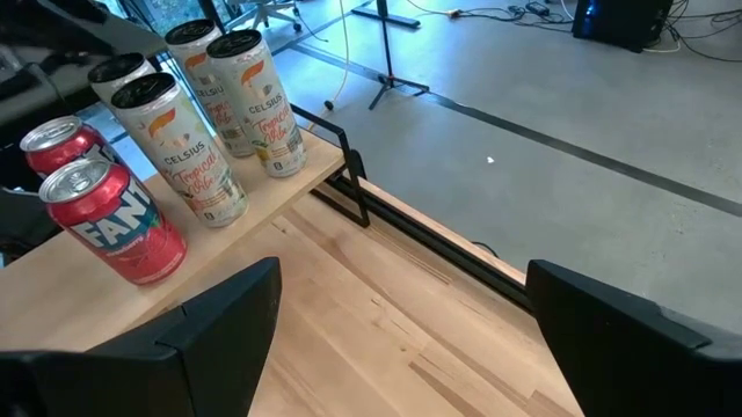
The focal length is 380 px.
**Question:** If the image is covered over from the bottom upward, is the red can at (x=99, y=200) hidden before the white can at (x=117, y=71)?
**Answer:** Yes.

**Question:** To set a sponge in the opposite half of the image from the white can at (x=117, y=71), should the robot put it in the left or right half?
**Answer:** Right.

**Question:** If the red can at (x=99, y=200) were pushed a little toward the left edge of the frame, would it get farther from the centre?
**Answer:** Yes.

